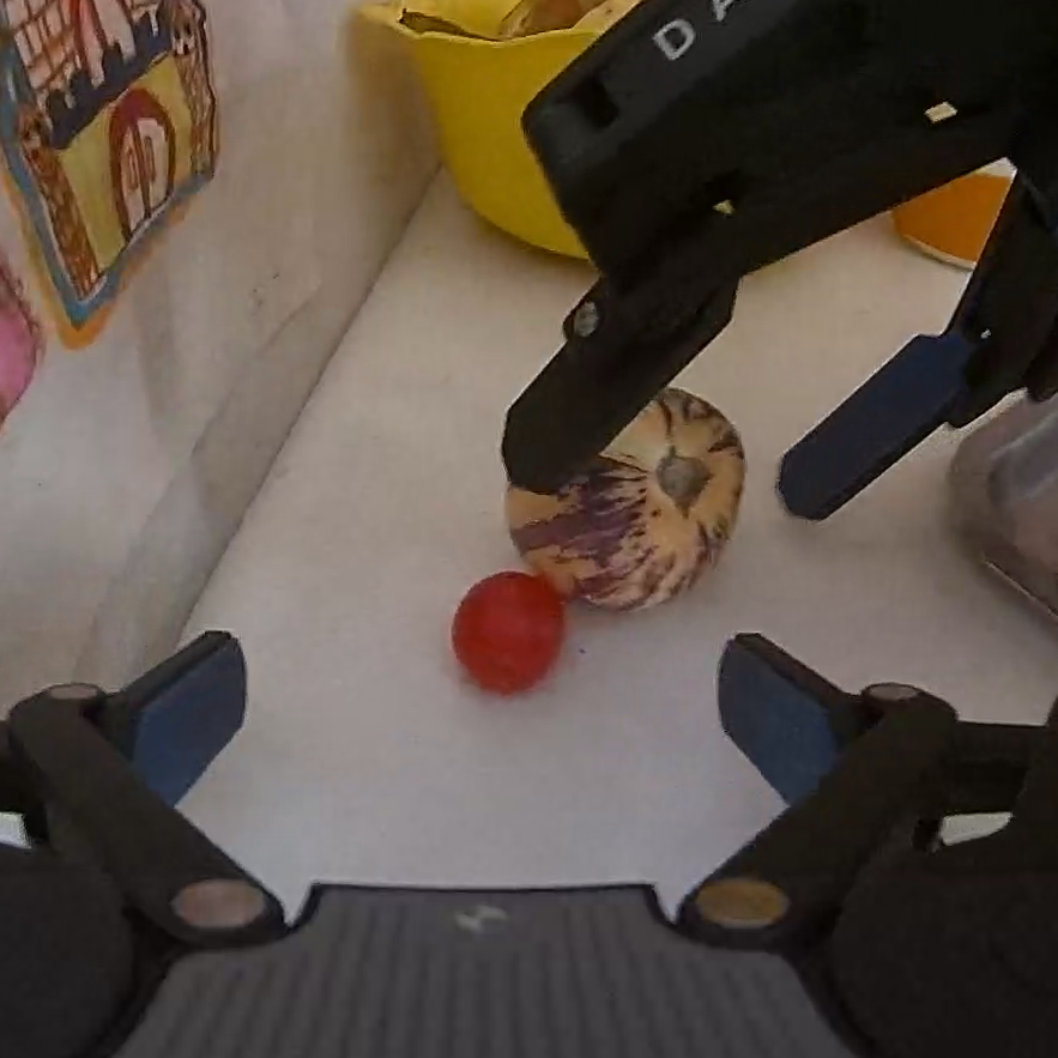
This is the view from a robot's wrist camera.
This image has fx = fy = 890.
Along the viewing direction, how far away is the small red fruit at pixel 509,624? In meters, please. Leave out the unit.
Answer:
0.173
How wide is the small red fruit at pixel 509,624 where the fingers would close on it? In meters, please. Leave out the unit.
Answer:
0.024
